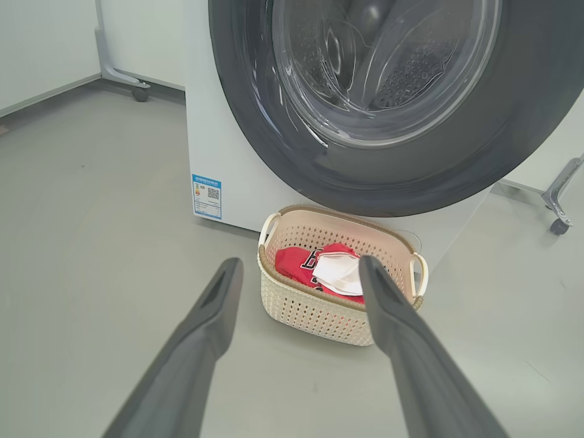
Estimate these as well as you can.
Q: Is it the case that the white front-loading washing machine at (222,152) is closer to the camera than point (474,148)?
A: no
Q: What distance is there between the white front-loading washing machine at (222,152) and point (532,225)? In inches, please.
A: approximately 42.9in
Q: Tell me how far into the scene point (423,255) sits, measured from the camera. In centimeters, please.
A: approximately 63.6cm
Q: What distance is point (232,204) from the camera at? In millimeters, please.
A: approximately 644mm
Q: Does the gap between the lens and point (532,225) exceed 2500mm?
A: no
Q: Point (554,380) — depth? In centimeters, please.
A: approximately 54.9cm
